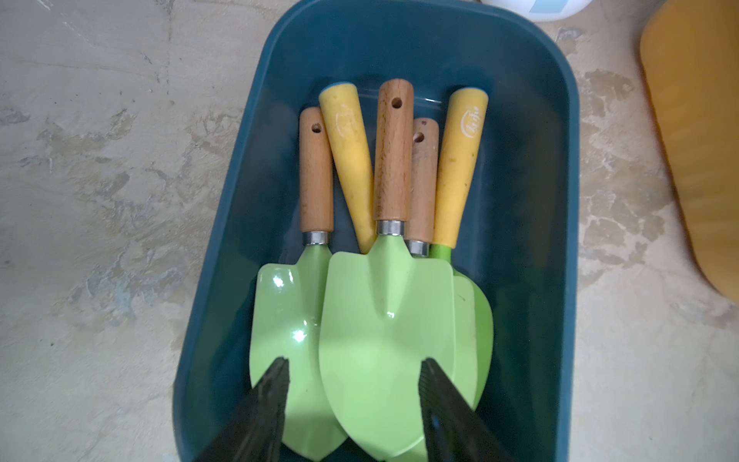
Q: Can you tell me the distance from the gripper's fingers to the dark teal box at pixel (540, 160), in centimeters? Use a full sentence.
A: Distance from the claw tips to the dark teal box at pixel (540, 160) is estimated at 13.7 centimeters.
